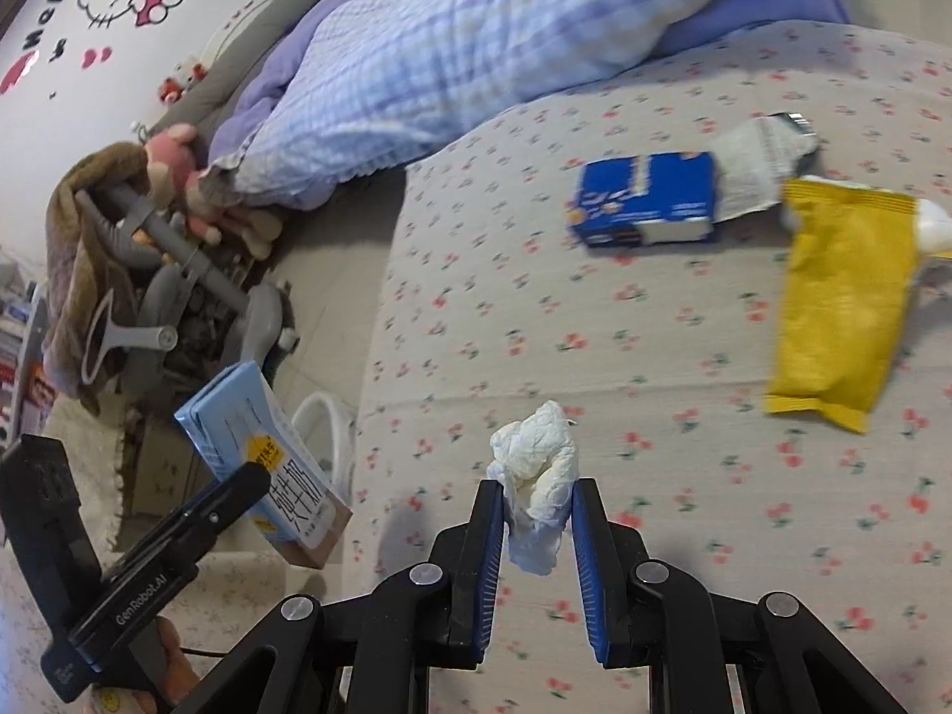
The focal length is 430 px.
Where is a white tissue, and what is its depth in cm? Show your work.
Pixel: (533, 464)
Edges: (520, 421), (556, 554)
Size in pixels = sqrt((556 - 520)**2 + (554 - 421)**2) = 138 px
Physical size ~ 4.3 cm
Distance from the camera = focal length * physical size / size in pixels = 430 * 4.3 / 138 = 13.4 cm
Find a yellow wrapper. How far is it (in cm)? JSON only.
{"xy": [853, 254], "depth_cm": 15.3}
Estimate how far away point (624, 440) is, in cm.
22.5
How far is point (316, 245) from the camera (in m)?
1.27
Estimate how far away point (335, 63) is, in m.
0.60
